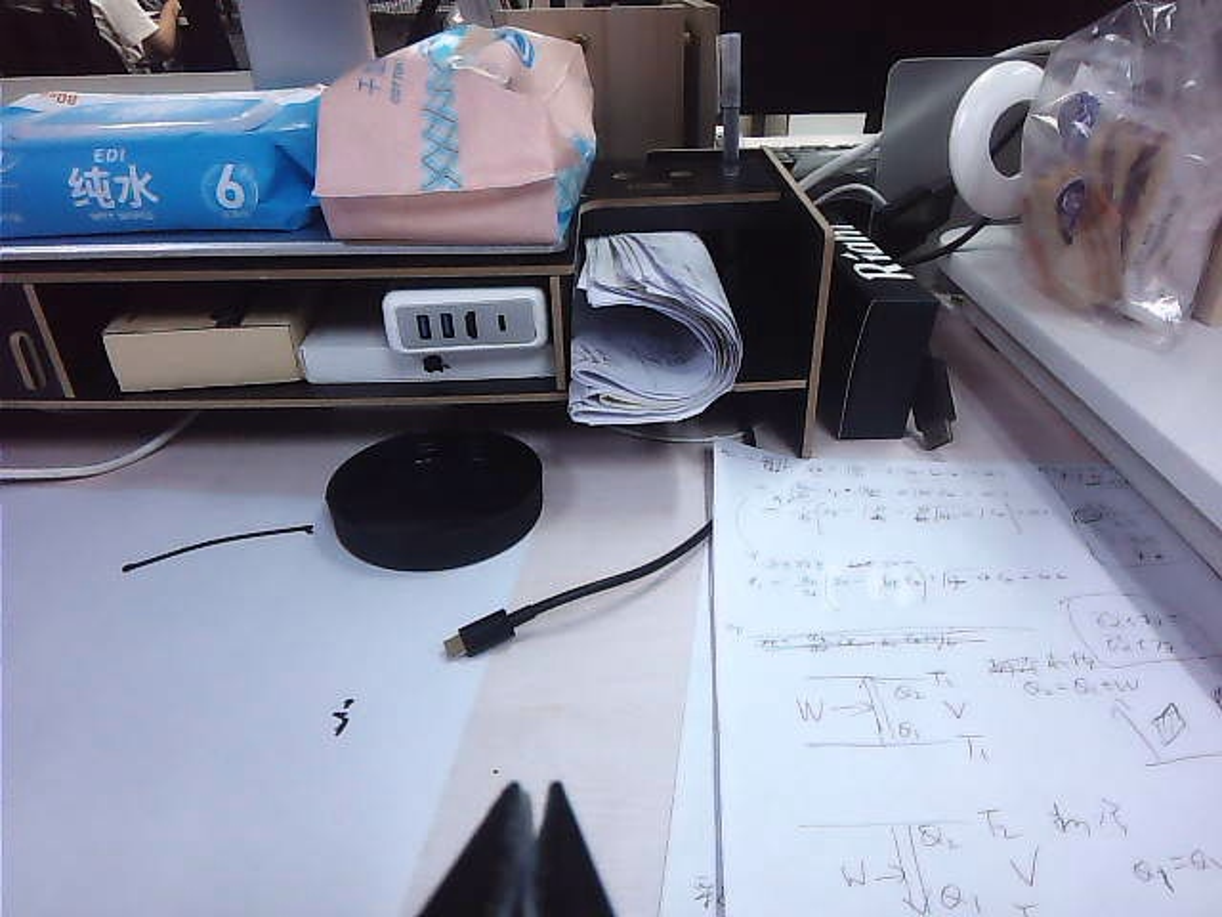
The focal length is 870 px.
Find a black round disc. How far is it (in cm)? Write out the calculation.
Position in the image: (434, 497)
Endpoints: (325, 500), (541, 500)
Size in the image = 541 - 325 = 216 px
Real size ≈ 9.9 cm
Depth = focal length · real size / size in the image = 870 · 9.9 / 216 = 39.9 cm
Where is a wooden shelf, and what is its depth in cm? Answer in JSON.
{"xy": [384, 258], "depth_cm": 40.1}
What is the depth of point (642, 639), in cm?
33.9
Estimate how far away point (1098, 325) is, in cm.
47.4
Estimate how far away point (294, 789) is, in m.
0.28
